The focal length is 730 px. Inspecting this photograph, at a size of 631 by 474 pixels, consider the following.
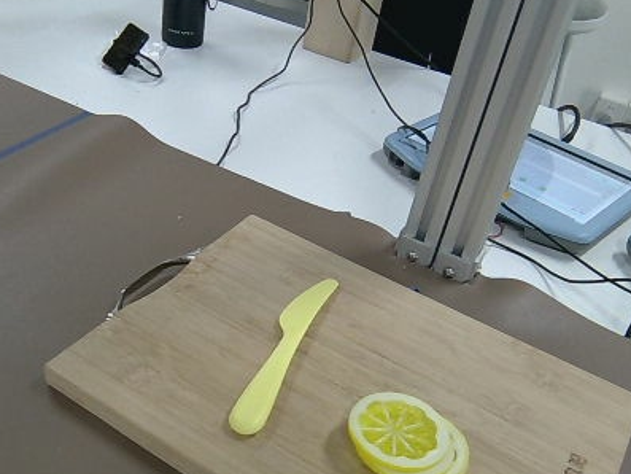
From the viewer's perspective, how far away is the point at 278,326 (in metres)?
0.52

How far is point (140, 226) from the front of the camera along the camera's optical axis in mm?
614

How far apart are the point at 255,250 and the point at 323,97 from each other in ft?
2.04

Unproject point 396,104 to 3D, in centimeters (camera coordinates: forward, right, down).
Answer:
(118.1, 12.5, -20.6)

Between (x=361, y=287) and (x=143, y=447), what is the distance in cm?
21.8

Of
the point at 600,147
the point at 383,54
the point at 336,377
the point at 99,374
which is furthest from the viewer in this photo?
the point at 383,54

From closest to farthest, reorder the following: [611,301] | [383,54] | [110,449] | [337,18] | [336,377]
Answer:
[110,449] → [336,377] → [611,301] → [337,18] → [383,54]

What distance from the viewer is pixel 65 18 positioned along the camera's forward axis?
127.1cm

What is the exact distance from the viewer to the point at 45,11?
1.28 m

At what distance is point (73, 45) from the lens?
118.1cm

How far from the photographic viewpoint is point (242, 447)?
1.386 feet

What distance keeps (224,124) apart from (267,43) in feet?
1.09

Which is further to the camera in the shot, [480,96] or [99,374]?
[480,96]

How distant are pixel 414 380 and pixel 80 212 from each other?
31.6cm

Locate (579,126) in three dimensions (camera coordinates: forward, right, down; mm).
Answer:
(1134, 387, -161)

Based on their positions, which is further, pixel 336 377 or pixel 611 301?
pixel 611 301

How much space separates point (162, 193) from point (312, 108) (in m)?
0.50

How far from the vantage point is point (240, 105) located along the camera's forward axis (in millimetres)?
1090

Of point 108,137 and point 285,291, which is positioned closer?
point 285,291

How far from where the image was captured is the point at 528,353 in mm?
540

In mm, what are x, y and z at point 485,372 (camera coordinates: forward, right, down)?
(514, 117, 94)

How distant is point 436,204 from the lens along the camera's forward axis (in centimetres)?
59.8

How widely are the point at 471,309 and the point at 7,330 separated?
0.35 metres
